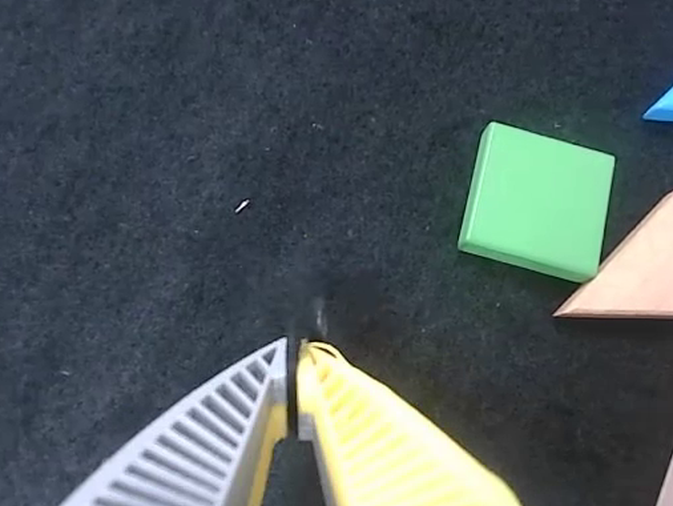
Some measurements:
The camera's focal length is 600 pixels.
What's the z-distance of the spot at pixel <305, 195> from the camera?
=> 16.2 cm
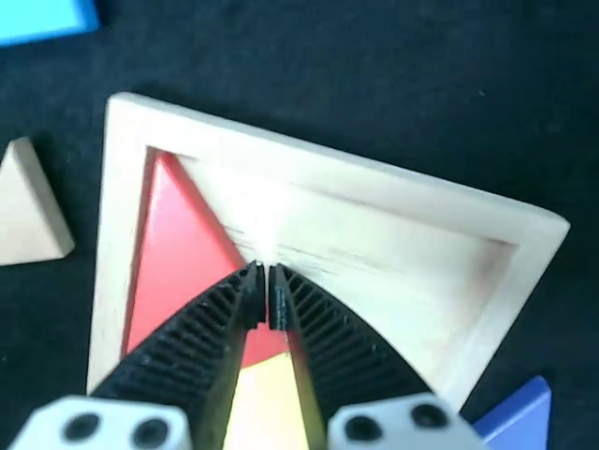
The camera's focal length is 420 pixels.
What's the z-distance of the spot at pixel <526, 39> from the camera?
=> 10.2 cm
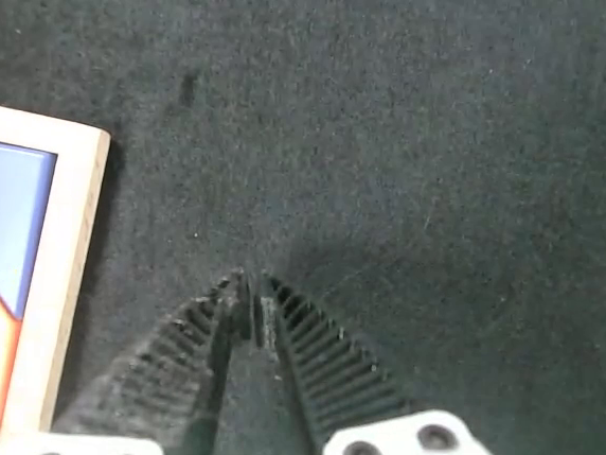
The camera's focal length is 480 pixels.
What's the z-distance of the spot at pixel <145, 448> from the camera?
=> 7.3 cm
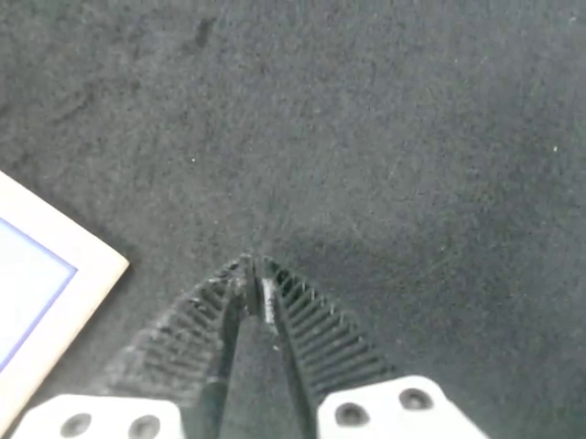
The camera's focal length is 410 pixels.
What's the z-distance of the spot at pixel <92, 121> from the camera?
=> 13.9 cm
